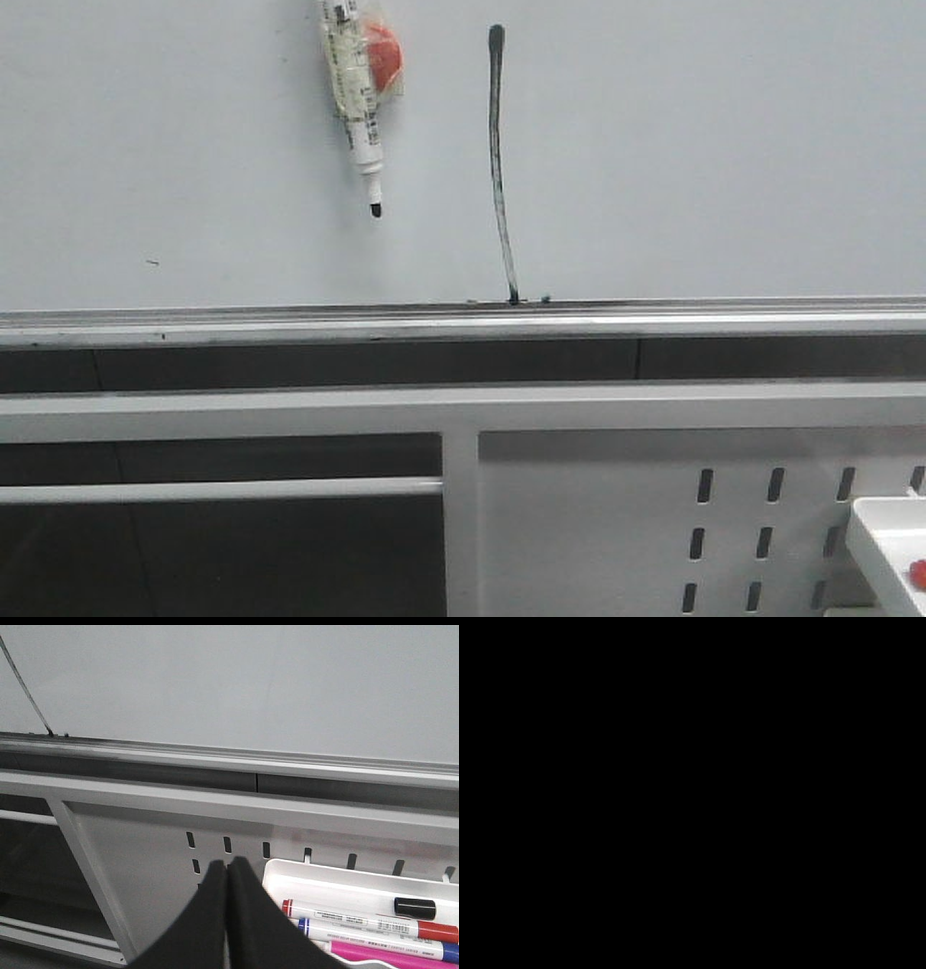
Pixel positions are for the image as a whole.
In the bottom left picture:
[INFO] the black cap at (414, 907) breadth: 17 millimeters
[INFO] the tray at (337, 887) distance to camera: 347 millimeters
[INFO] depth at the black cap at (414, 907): 317 millimeters
